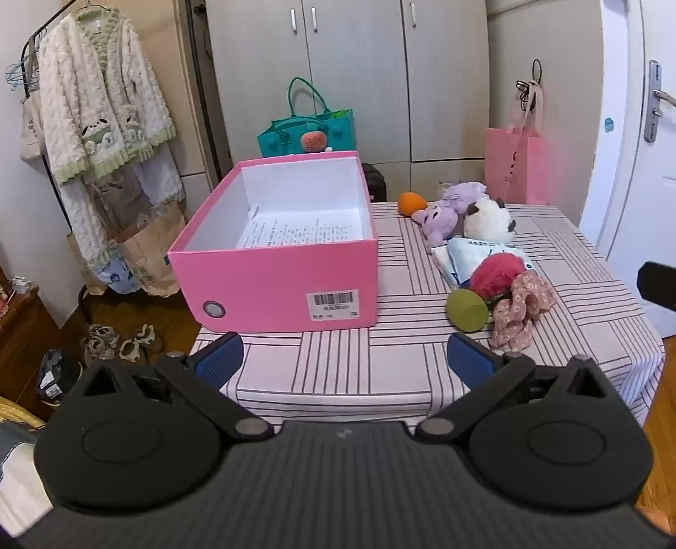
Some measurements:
Looking at the surface at <315, 350> and the surface at <177, 198>, what sits nearer the lens is the surface at <315, 350>.
Seen from the camera, the surface at <183, 99> lies at a depth of 1065 mm.
Taking the surface at <511, 257> as the reference, the surface at <583, 158> is farther away by 282 mm.
